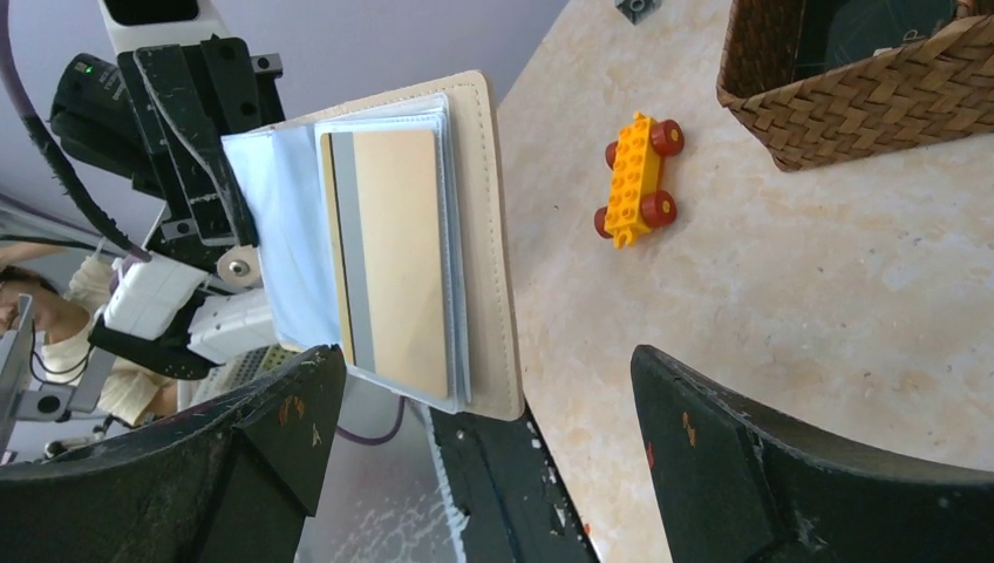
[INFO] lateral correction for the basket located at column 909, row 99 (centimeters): right by 20.1
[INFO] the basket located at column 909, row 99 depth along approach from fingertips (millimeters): 140
